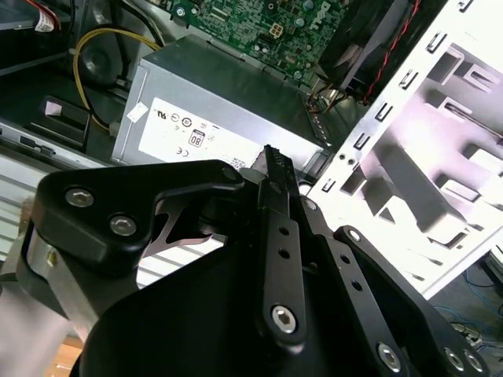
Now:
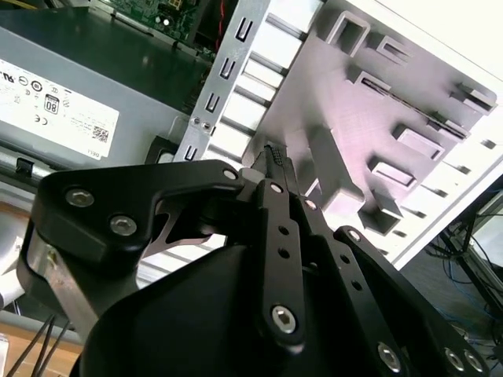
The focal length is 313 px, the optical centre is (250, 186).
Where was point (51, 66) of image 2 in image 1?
[205, 104]
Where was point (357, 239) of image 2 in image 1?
on the gripper
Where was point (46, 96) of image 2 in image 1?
[193, 131]
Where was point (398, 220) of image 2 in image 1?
[464, 235]
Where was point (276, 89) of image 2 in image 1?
hidden
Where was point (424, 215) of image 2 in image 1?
[482, 228]
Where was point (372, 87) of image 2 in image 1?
[454, 111]
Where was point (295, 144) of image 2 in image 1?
[368, 163]
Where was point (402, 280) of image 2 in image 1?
on the gripper
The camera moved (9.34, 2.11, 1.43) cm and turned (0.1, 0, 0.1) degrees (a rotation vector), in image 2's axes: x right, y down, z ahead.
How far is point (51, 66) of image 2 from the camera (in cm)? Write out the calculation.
Match in image 1: (205, 104)
Lens distortion: small
Corrected for the turn = (205, 104) rotated by (-0.1, 0, -0.1) degrees = (205, 105)
Shift in x = 205 - 51 = 154 px
Pixels from centre = 205 - 250 = -45 px
Depth = (focal length * move right - pixels from centre * move ahead) / shift = (313 * 9.34 - (-45) * 1.43) / 154 = (2923.42 - (-64.35)) / 154 = 2987.77 / 154 = 19.4 cm
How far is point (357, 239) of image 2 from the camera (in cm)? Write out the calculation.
Match in image 1: it moves with the camera, so can't triangulate
Estimated depth ~ 12.3 cm
